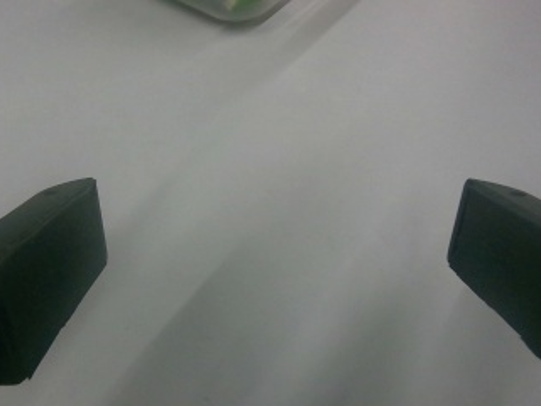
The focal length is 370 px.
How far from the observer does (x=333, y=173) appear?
14.6 cm

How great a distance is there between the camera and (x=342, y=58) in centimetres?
18.0

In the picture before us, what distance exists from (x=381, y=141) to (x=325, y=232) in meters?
0.049

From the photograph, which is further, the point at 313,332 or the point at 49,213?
the point at 313,332

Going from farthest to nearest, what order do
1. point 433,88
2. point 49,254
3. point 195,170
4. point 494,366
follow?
point 433,88 → point 195,170 → point 494,366 → point 49,254

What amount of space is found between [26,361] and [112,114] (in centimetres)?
12.7

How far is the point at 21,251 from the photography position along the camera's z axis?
2.46 inches

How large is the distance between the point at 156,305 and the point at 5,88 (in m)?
0.143

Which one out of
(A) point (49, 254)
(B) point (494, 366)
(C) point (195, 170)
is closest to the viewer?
(A) point (49, 254)

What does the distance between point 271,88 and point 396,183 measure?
0.072 meters

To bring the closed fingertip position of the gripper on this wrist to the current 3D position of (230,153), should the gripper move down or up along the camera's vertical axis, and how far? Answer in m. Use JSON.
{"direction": "up", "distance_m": 0.023}

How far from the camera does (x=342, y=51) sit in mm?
183

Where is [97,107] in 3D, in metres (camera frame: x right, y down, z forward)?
(-0.081, -0.045, 0.168)

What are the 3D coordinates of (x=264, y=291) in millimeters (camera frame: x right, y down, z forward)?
(-2, 29, 122)

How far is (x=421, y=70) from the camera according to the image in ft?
0.572

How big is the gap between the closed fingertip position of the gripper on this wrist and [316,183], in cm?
3.5

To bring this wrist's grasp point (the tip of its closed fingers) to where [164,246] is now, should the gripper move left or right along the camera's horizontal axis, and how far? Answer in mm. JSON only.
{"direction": "left", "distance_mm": 43}

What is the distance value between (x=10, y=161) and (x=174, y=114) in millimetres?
73

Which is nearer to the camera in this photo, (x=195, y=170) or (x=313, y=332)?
(x=313, y=332)

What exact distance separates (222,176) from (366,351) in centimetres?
8.1

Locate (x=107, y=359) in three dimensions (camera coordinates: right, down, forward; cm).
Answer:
(-5.1, 4.9, 11.1)

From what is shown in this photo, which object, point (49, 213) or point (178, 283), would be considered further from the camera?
point (178, 283)

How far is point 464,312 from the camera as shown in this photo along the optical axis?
0.117 meters

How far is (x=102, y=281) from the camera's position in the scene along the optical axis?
12.4 cm

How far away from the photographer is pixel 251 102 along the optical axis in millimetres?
167

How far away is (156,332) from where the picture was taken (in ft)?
0.378

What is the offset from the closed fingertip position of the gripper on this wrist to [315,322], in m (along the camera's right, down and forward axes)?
(0.009, 0.036, 0.004)
